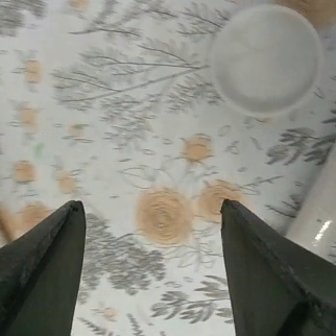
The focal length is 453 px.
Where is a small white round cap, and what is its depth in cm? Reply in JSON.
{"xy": [266, 58], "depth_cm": 27.4}
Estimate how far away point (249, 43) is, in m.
0.275
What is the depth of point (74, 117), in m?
0.326
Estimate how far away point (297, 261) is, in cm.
9.3
